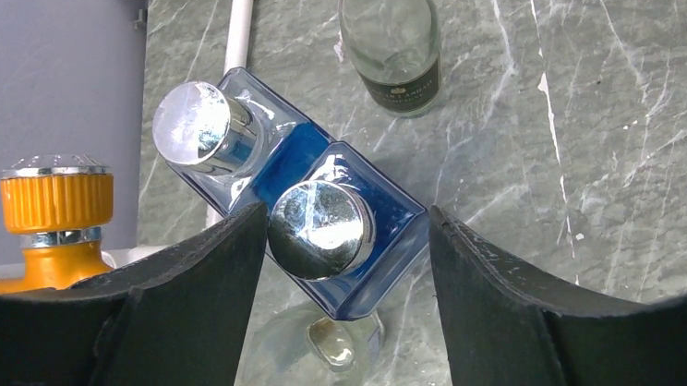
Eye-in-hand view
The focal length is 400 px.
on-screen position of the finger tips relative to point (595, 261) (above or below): above
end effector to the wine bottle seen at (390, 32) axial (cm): 18
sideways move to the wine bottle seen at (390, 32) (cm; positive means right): +2
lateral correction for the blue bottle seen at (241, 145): left
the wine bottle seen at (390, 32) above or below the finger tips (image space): above
